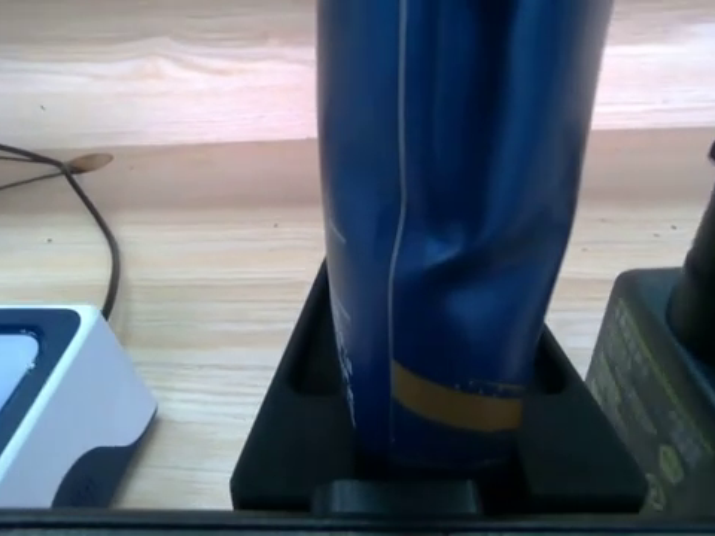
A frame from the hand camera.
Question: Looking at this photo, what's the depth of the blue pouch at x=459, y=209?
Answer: 4.9 centimetres

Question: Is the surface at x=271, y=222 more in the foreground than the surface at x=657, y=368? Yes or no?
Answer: no

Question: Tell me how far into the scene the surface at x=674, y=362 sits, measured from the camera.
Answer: 11.0 centimetres

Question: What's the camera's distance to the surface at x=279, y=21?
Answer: 41.9 centimetres

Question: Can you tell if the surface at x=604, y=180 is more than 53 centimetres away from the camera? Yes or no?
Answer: no

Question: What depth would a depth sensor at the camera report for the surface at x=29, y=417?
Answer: 15.9 centimetres

